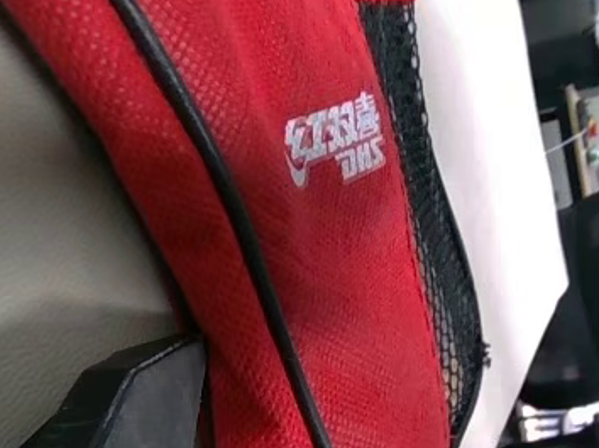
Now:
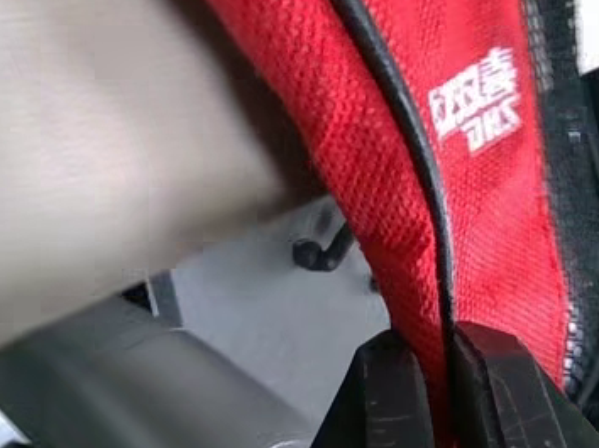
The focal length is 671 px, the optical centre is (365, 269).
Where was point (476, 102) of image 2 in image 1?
moved
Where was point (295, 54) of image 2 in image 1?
moved
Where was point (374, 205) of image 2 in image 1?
moved
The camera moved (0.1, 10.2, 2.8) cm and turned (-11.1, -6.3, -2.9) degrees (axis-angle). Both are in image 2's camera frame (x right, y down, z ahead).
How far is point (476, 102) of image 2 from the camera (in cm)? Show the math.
Same point in image 1: it moved, so can't triangulate
Estimated depth ≈ 13.2 cm
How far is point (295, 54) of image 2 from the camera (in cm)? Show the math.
Same point in image 1: it moved, so can't triangulate
Estimated depth ≈ 7.7 cm
